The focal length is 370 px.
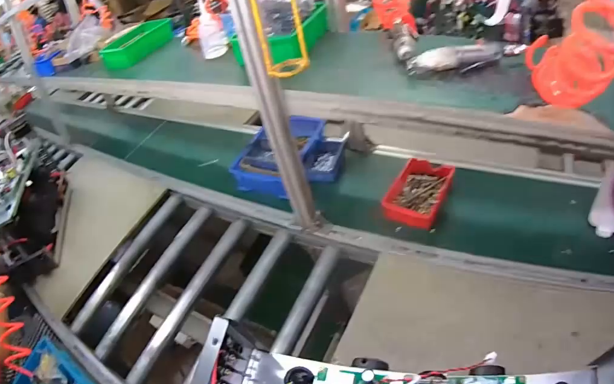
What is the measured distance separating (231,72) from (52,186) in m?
0.902

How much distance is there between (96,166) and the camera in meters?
1.424

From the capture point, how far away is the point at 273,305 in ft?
4.361

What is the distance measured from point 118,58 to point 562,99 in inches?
50.29

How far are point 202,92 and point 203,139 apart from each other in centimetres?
71.7

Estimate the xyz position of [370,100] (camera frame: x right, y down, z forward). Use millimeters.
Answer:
(115, -166, 656)

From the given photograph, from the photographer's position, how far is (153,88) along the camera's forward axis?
1.024m

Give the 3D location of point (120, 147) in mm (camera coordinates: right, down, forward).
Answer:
(-876, -178, 1570)

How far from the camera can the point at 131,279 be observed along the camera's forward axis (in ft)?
3.653

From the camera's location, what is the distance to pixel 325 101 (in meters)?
0.689

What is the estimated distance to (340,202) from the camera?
3.532 ft

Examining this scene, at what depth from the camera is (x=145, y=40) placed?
1122mm

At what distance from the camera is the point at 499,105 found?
21.50 inches

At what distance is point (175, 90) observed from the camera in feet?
3.253

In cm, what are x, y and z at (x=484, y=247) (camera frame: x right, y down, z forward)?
(71.9, 24.5, 138.9)
